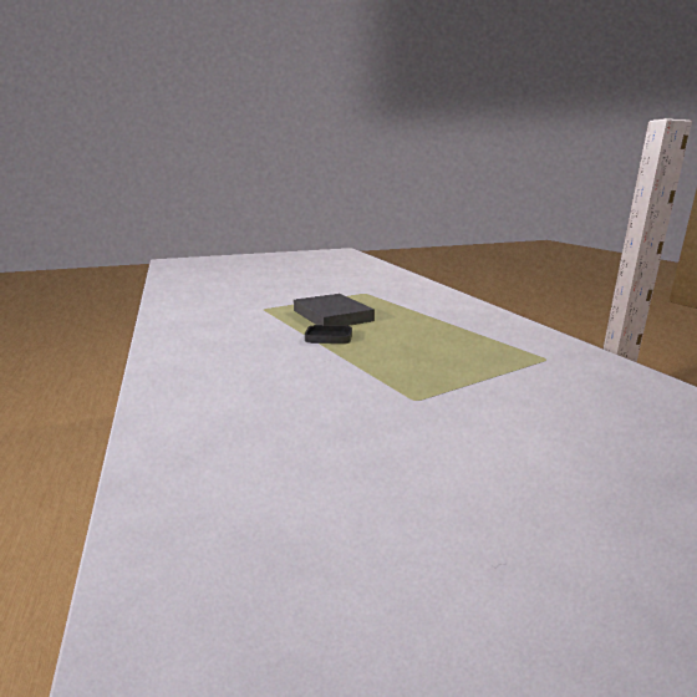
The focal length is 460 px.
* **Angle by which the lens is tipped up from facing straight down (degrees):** 69 degrees
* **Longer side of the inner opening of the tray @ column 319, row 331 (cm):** 6 centimeters
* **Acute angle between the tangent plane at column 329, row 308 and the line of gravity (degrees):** 90 degrees
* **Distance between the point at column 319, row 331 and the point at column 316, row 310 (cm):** 6 centimeters
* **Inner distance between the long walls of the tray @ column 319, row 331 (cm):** 4 centimeters
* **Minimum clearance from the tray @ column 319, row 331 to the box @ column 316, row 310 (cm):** 1 centimeter
